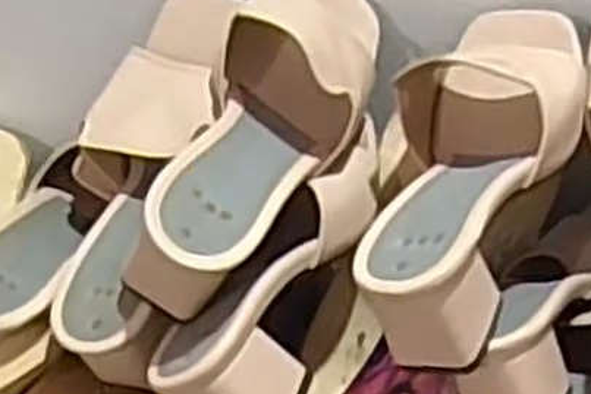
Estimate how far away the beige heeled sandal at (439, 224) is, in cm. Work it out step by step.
Endpoints: (512, 10), (428, 368)
Actual size ≈ 19.4 cm
Size in the image = √((512 − 428)² + (368 − 10)²) = 368 px
Focal length ≈ 1150 px
Depth = focal length × actual size ÷ size in the image = 1150 × 19.4 ÷ 368 = 60.6 cm
